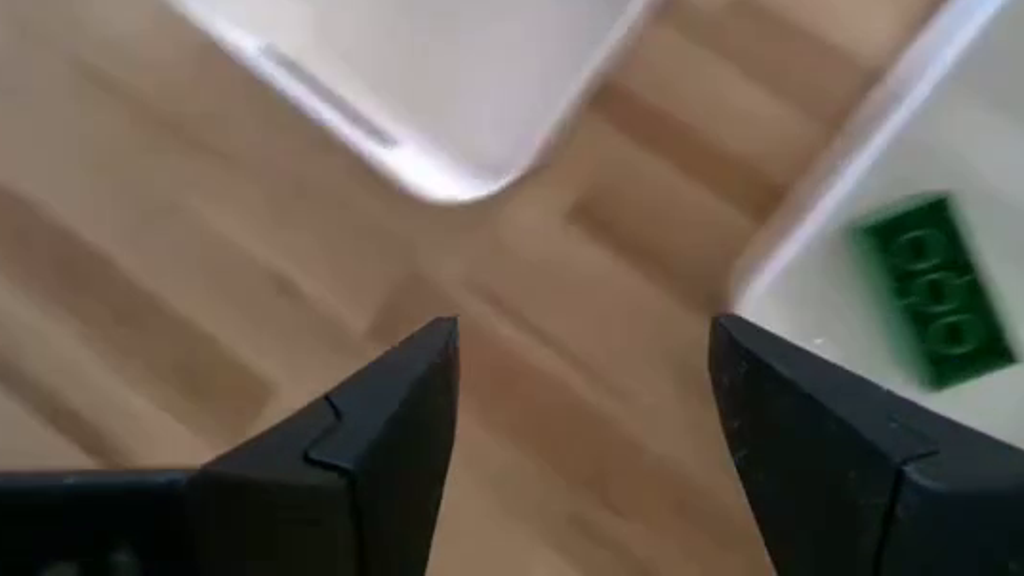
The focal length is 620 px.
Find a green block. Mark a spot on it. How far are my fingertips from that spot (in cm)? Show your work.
Where the fingertips would meet: pixel (592, 338), depth ≈ 10.9 cm
Green block: pixel (908, 239), depth ≈ 22.3 cm
Ahead = object depth − fingertip depth = 22.3 − 10.9 = 11.4 cm
Right of the fingertips ≈ 12.6 cm
Down from the fingertips ≈ -1.6 cm
Total distance = √(ahead² + right² + down²) = √(11.4² + 12.6² + (-1.6)²) = 17.1 cm
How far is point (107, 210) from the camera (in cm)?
29.1
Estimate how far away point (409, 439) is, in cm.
7.6
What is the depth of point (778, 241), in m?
0.249
